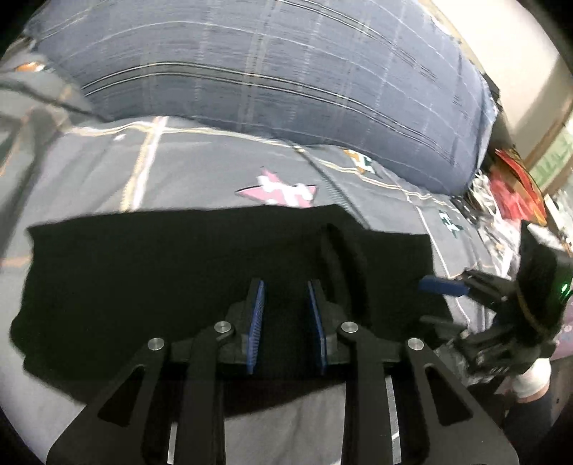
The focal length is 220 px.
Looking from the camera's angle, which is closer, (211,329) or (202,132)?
(211,329)

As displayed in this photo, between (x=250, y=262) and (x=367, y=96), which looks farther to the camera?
(x=367, y=96)

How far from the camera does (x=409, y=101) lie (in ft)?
1.14

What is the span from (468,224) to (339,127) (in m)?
0.51

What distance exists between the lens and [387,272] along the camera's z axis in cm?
17.9

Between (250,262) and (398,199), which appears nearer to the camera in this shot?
(250,262)

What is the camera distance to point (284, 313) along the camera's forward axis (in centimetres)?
12.7

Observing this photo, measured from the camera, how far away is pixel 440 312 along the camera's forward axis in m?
0.18

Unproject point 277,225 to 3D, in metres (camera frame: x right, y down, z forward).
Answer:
(-0.005, -0.007, 0.172)

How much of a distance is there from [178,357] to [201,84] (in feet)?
1.08

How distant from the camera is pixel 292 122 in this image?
33.8 cm

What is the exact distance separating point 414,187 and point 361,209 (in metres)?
0.28

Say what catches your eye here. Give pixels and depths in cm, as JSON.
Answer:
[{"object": "black pants", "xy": [178, 279], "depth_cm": 12.2}, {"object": "large blue plaid pillow", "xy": [286, 71], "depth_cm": 26.9}, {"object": "grey bedspread", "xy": [201, 171], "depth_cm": 21.7}]

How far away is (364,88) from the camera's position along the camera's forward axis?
0.31m

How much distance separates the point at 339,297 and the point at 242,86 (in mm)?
307

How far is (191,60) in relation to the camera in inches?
8.53

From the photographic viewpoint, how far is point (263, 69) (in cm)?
25.8

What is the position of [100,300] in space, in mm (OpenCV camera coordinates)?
(-110, 39, 93)
